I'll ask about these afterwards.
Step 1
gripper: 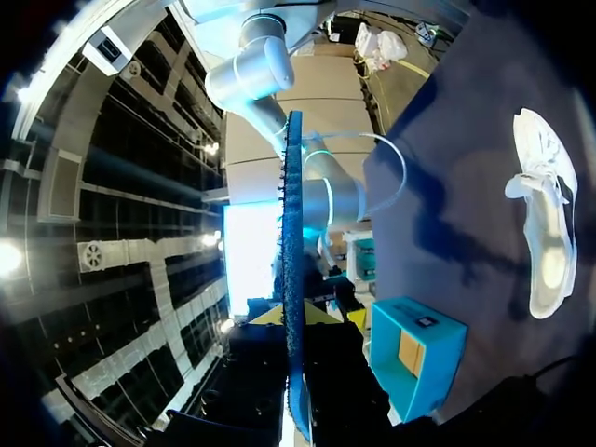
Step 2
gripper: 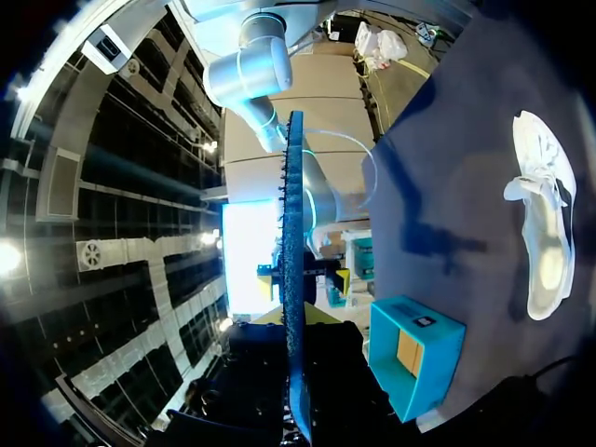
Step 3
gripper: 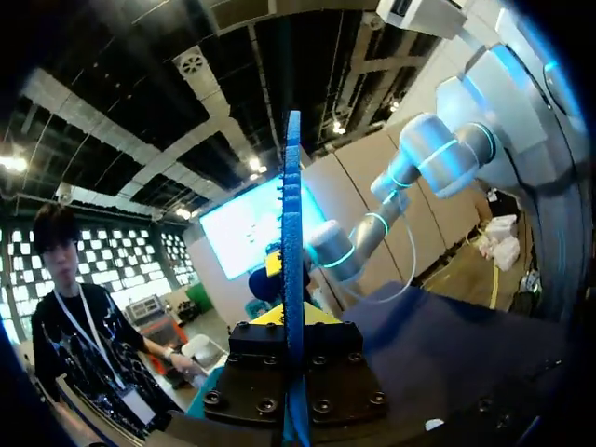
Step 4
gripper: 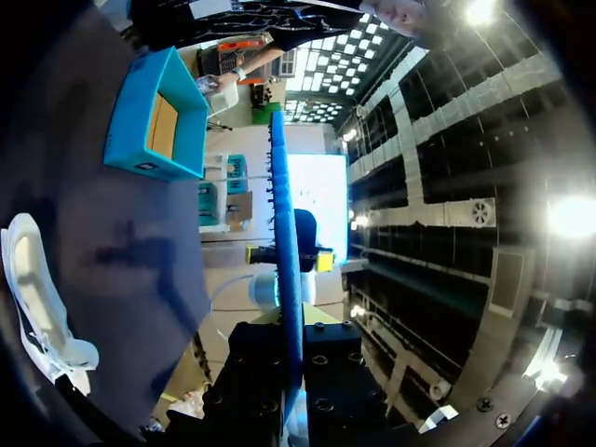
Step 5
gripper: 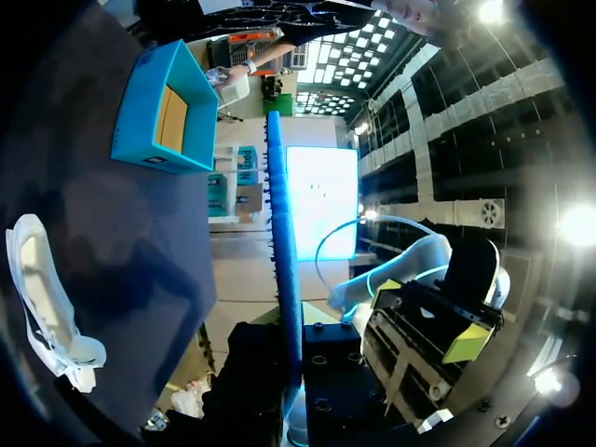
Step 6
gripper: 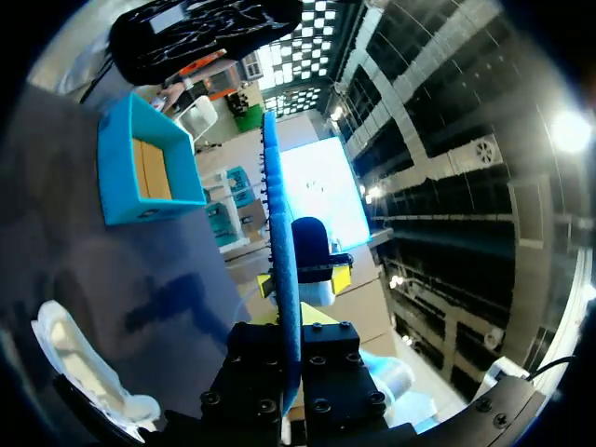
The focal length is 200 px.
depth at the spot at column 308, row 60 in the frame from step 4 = 471 centimetres
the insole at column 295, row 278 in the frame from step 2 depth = 8 centimetres
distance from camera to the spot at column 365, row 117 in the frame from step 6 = 552 centimetres
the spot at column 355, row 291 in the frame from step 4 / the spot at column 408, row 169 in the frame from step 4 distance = 484 centimetres
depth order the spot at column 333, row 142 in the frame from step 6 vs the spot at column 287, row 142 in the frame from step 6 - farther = the spot at column 287, row 142 in the frame from step 6
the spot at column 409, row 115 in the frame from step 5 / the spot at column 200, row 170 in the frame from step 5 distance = 594 centimetres
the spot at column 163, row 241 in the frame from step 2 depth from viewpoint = 439 centimetres
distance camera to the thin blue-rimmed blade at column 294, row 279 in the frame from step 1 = 8 centimetres
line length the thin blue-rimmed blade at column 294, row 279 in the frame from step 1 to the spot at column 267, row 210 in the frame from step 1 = 174 centimetres
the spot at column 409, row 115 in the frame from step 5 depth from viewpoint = 428 centimetres
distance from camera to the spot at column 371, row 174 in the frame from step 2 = 90 centimetres
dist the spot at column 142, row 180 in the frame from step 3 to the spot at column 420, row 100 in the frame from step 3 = 705 centimetres
